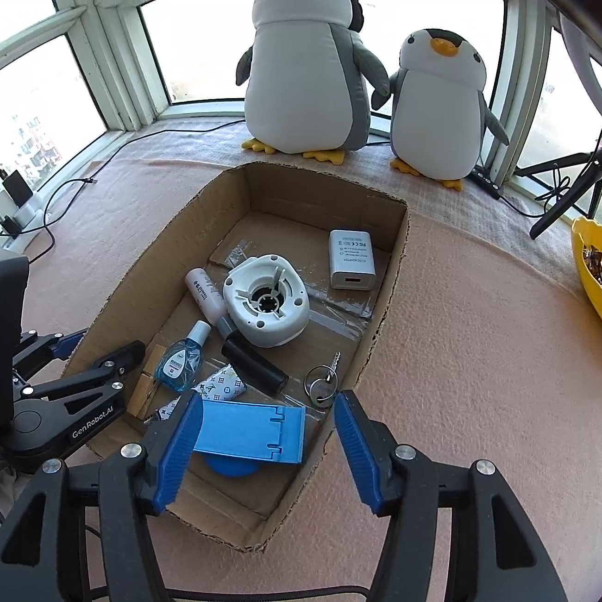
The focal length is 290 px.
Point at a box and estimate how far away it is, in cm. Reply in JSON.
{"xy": [254, 210], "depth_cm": 28.7}
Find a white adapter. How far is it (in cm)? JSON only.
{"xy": [349, 247], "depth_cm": 21.7}
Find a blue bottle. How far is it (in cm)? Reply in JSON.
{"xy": [177, 368], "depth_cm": 19.4}
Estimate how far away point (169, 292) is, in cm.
23.4
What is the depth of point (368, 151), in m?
0.34
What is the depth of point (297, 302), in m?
0.18
